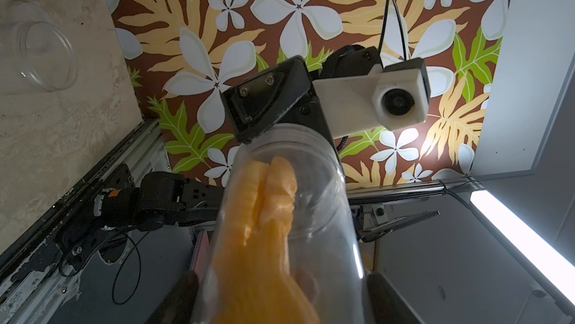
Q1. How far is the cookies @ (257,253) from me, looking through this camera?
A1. about 8.0 centimeters

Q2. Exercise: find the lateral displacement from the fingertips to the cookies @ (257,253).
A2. 0.7 centimeters to the left

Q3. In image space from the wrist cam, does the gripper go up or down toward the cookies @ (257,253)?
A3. up

